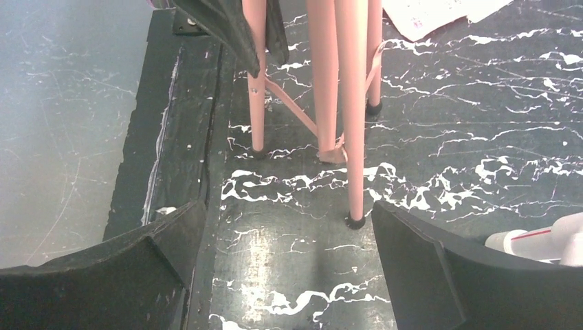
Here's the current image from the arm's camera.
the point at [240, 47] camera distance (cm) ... 17.7
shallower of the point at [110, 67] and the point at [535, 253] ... point at [535, 253]
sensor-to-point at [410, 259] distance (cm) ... 10.2
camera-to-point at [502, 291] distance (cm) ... 5.7
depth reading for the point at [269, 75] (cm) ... 42.6
